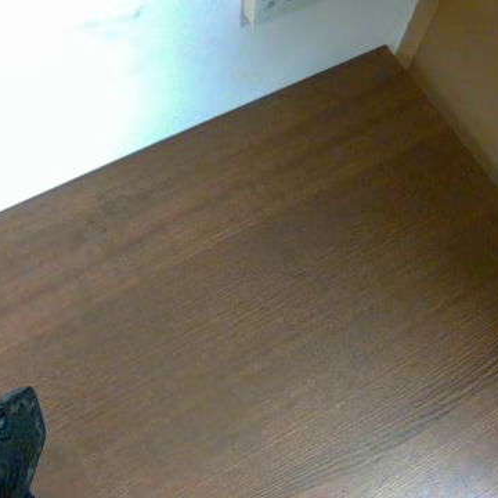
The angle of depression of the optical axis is 70 deg.
